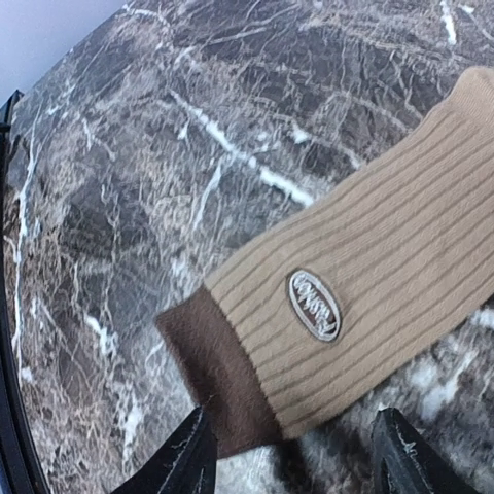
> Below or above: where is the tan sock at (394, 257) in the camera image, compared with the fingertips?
above
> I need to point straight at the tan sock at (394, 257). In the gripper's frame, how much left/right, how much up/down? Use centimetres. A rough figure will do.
right by 4, up by 3
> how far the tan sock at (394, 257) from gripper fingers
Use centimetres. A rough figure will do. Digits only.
7
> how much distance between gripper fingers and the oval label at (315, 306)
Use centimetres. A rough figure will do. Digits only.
5
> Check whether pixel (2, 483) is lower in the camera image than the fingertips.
yes
